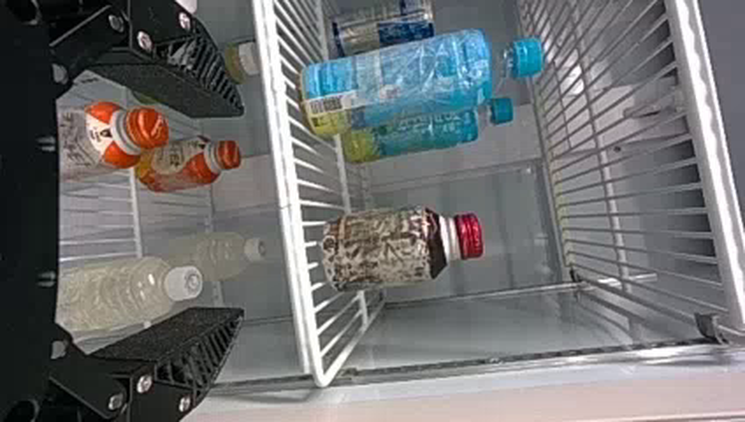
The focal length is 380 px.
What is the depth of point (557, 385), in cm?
24.5
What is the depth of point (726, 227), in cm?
23.4
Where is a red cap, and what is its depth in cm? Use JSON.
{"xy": [466, 220], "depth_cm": 31.6}
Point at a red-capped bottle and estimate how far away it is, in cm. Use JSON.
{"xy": [392, 248], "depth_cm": 30.4}
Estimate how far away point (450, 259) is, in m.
0.315
